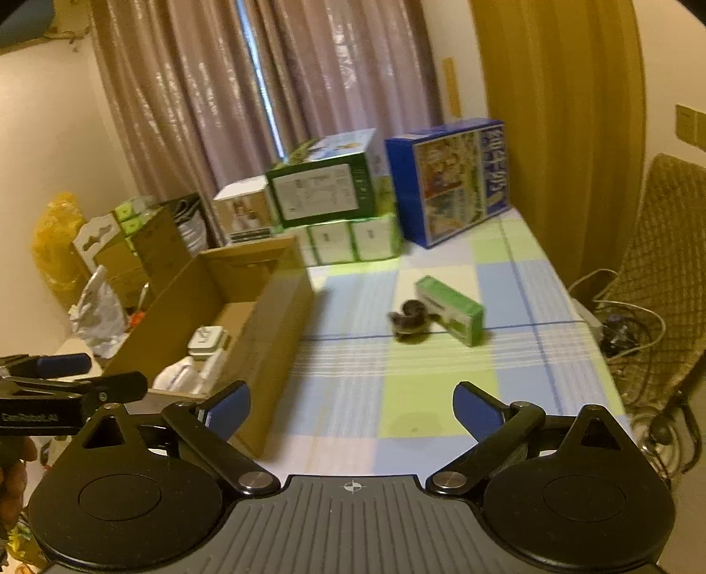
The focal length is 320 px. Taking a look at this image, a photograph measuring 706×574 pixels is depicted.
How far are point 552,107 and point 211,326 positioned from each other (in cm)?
91.7

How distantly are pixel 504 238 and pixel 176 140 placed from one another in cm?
175.6

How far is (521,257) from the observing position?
22.87 inches

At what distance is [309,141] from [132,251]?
905 millimetres

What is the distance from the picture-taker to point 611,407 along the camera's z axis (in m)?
0.302

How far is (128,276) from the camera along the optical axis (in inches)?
46.14

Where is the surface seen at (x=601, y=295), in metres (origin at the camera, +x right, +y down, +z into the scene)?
(0.795, -0.031, 0.836)

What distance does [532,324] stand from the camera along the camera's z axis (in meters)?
0.448

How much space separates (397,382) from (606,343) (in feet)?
2.282

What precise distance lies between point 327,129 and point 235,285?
1.176 metres

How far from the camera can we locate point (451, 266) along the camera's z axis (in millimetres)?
608

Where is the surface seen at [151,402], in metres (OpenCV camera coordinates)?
(-0.234, 0.112, 0.320)

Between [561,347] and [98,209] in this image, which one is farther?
[98,209]

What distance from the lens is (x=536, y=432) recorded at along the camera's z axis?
0.243 ft

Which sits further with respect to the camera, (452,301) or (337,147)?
(337,147)

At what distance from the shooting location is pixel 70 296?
1254 mm

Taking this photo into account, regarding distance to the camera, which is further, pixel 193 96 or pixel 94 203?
pixel 94 203

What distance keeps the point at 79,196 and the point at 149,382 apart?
173.5 centimetres

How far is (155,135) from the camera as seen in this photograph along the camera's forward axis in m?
1.529

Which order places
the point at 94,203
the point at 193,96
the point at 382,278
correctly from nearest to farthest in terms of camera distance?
the point at 382,278 → the point at 193,96 → the point at 94,203

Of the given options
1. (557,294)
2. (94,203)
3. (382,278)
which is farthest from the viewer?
(94,203)

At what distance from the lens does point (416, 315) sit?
0.472m

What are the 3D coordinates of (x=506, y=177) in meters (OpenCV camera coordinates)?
(0.368, -0.305, 0.686)
